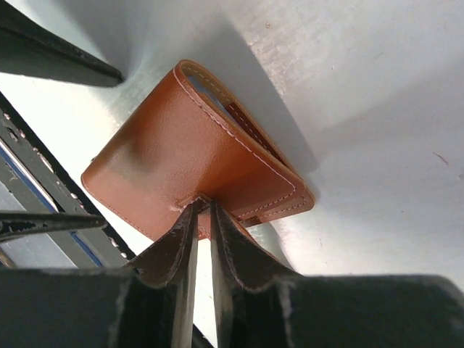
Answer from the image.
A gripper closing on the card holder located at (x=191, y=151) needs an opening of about 3 inches.
